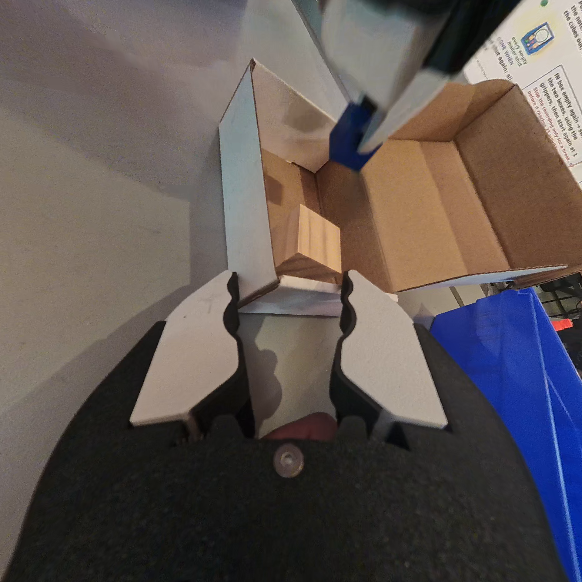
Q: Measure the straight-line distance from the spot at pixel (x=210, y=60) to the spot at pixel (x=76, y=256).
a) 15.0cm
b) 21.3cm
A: b
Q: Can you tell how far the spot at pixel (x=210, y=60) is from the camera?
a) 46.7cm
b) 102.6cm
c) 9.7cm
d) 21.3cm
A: d
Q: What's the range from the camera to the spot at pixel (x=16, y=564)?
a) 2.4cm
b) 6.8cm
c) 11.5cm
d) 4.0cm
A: d
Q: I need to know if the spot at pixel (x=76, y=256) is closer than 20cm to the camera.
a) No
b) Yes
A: b
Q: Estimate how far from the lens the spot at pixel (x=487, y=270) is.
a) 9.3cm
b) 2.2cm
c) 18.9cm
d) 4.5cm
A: c
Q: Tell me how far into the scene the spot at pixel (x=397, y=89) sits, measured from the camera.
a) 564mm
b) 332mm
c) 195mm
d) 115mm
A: d
